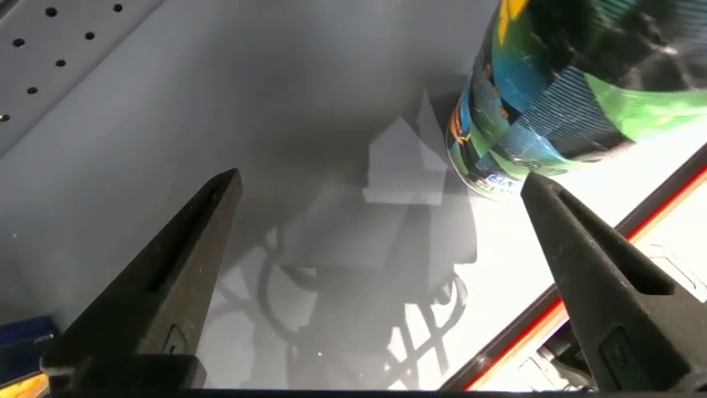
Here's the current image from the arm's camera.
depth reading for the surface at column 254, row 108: 0.21 m
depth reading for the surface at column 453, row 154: 0.18 m
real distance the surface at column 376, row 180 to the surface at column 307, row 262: 0.06 m
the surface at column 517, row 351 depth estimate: 0.18 m
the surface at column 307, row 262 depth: 0.20 m
